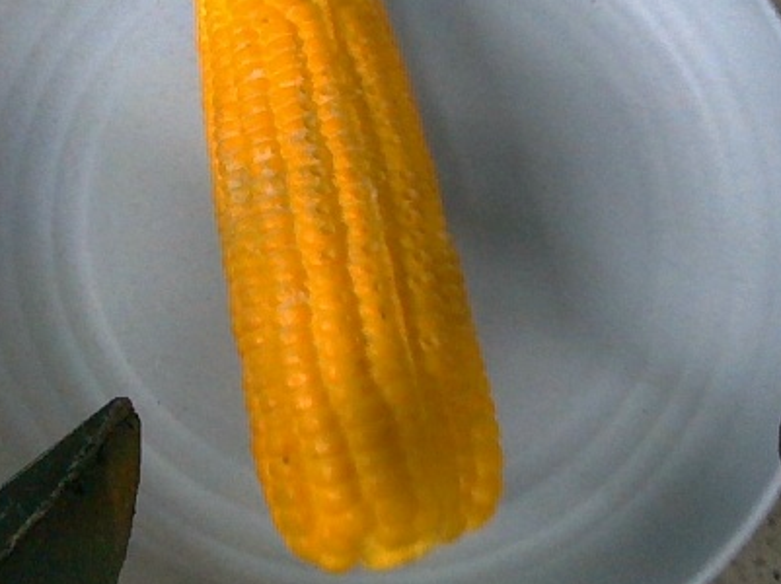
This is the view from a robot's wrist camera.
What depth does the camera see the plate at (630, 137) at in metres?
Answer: 0.213 m
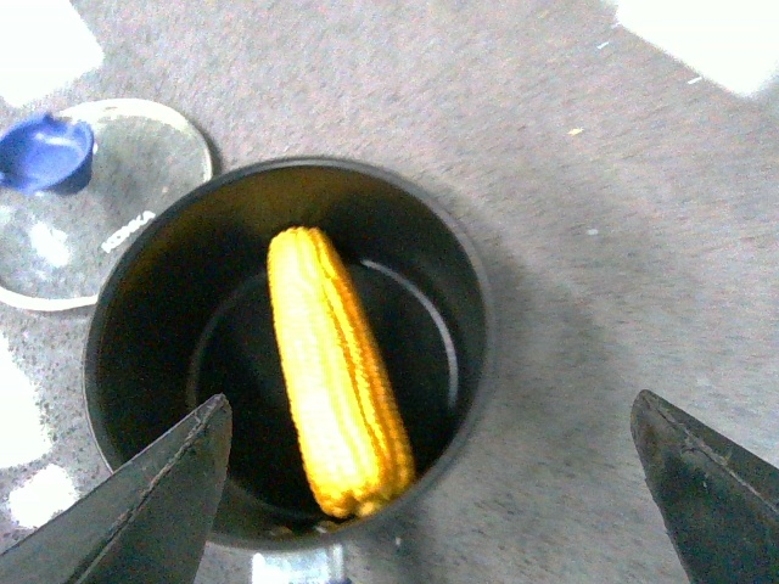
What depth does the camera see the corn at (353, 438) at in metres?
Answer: 0.206 m
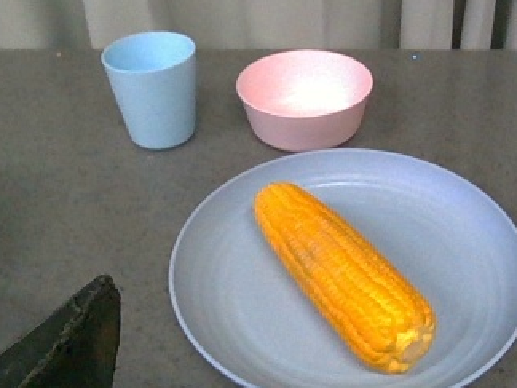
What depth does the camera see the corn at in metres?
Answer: 0.354 m
